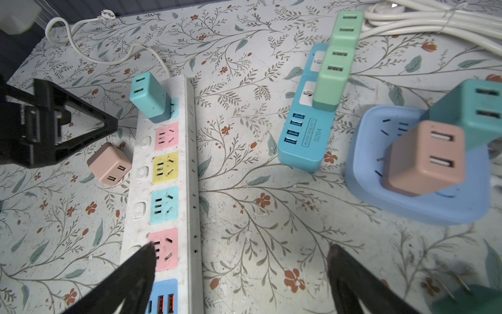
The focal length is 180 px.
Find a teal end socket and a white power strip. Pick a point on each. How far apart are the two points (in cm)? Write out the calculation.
Teal end socket: pixel (149, 96), depth: about 20.6 cm
White power strip: pixel (175, 226), depth: about 18.3 cm
Gap in the image plane: about 13.8 cm
Depth gap = 20.6 - 18.3 = 2.3 cm
Straight-line distance = sqrt(gap in the image plane^2 + depth gap^2) = sqrt(13.8^2 + 2.3^2) = 14.0 cm
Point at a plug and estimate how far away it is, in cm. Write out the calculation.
Pixel: (424, 164)
Edges: (422, 121), (424, 194)
Apparent span = sqrt((424 - 422)^2 + (194 - 121)^2) = 73 px
True span: about 5.0 cm
Depth = focal length * true span / apparent span = 180 * 5.0 / 73 = 12.3 cm
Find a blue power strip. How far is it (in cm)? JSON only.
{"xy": [304, 139], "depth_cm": 18.9}
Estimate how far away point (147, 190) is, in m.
0.21
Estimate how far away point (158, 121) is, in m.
0.24
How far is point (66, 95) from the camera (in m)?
0.16
